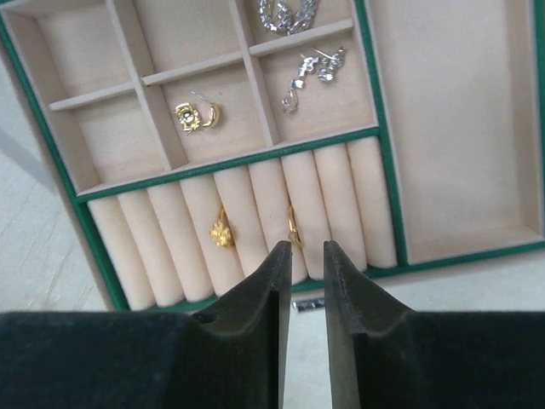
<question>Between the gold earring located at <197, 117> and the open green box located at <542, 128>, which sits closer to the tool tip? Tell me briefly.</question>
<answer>The gold earring.</answer>
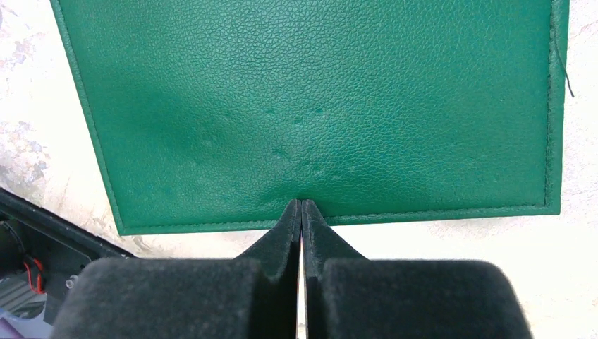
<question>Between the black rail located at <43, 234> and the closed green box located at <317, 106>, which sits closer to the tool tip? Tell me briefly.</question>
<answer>The closed green box.</answer>
